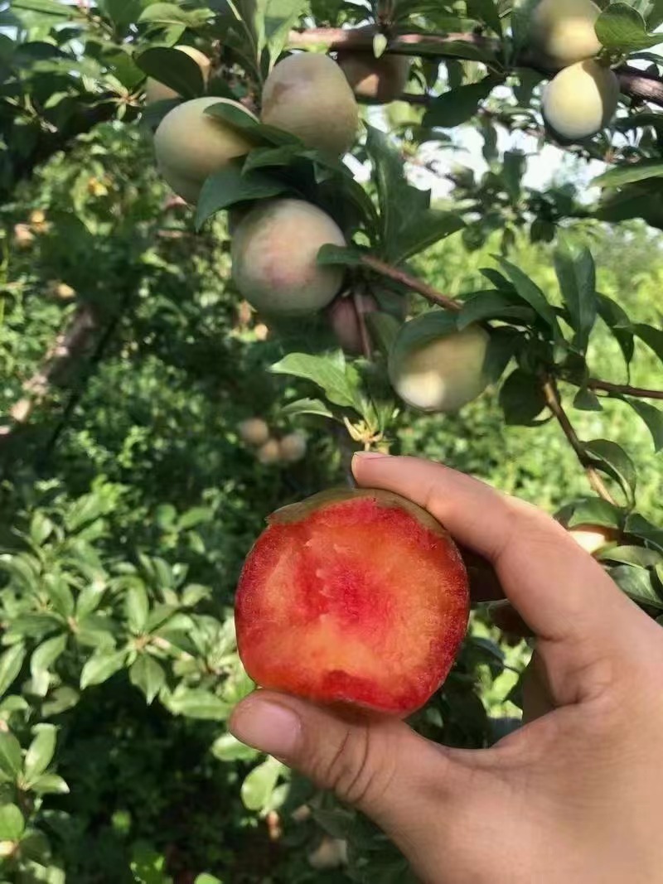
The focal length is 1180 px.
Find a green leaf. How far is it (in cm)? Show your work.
Pixel: (578, 288)
Edges: (567, 239), (586, 348)
Apparent size = sqrt((586 - 567)^2 + (348 - 239)^2) = 111 px
Real size: about 5.5 cm
Distance = focal length * real size / apparent size = 1180 * 5.5 / 111 = 58.5 cm
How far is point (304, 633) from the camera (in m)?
0.523
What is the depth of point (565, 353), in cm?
56.4
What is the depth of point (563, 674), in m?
0.526
